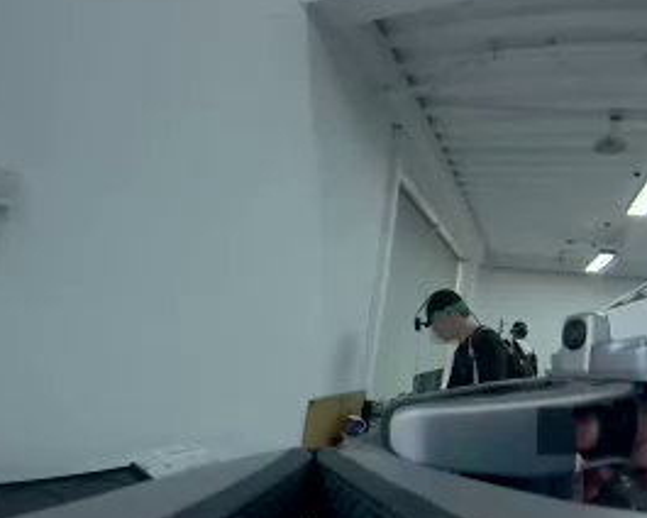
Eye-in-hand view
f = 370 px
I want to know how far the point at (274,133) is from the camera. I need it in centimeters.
It's 133.8 centimeters away.

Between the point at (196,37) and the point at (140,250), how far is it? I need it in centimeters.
I'd say 66.6 centimeters.

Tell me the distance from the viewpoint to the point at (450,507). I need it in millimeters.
About 71 millimeters from the camera.

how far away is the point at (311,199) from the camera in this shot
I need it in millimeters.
The depth is 1574 millimeters.

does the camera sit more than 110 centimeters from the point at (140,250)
no

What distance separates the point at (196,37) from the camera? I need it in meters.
0.989 meters from the camera.

